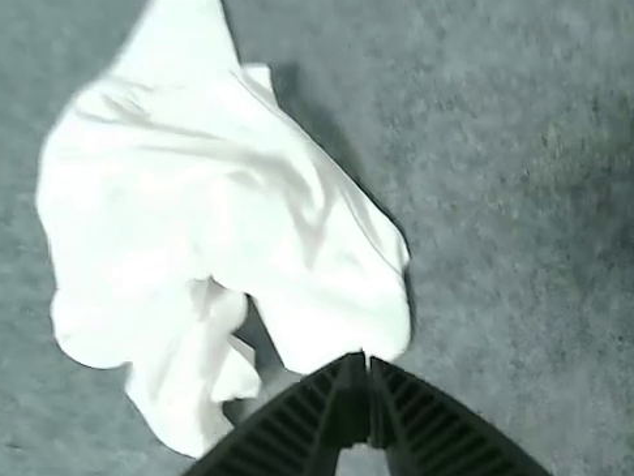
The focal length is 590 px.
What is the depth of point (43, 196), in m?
0.295
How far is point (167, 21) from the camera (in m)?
0.327
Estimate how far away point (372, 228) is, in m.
0.285
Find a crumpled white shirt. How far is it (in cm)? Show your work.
Location: (210, 243)
Edges: (55, 337), (310, 138)
Apparent size = √((310 - 55)² + (337 - 138)²) = 323 px
True size ≈ 14.8 cm
Distance from the camera = focal length · true size / apparent size = 590 · 14.8 / 323 = 27.0 cm
